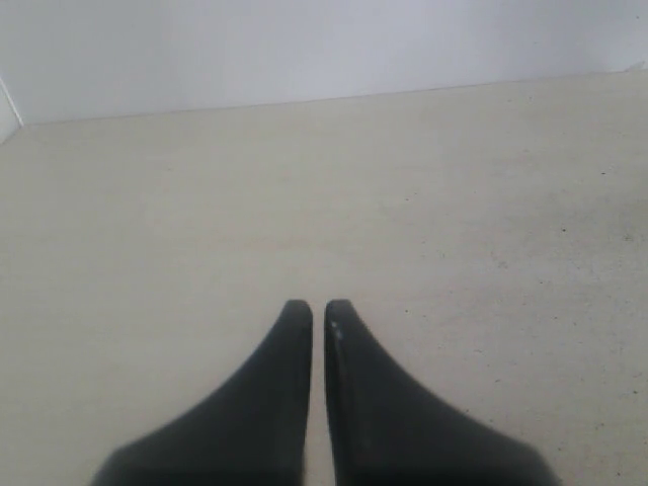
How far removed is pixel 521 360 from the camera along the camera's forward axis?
30.8 cm

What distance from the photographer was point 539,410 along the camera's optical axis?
28.1cm

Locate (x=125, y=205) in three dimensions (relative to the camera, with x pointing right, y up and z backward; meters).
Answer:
(-0.198, 0.016, -0.504)

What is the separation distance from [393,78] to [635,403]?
48.5cm

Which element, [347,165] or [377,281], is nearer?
[377,281]

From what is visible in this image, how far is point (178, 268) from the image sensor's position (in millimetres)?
415

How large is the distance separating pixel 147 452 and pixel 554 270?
1.185ft

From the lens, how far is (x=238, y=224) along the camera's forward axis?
0.458 metres

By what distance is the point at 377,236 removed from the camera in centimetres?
42.2

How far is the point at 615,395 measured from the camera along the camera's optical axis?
284 mm

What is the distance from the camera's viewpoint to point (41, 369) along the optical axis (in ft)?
1.123

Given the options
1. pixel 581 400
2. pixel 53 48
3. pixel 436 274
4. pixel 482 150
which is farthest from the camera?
pixel 53 48

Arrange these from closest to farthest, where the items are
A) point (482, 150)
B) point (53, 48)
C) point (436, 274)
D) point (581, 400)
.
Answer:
1. point (581, 400)
2. point (436, 274)
3. point (482, 150)
4. point (53, 48)

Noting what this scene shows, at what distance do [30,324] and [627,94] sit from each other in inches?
25.81

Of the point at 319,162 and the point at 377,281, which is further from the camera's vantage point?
the point at 319,162

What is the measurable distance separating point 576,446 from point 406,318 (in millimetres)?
121

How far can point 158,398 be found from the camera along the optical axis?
12.31 inches

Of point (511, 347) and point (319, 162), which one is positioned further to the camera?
point (319, 162)

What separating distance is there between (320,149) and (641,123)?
342 mm

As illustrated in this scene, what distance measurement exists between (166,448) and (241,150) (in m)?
0.533

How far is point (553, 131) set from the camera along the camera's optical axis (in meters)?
0.539

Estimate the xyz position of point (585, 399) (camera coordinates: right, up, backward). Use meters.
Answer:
(0.148, -0.101, -0.283)

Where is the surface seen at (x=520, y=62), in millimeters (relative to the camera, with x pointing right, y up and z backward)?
(254, 202, -642)
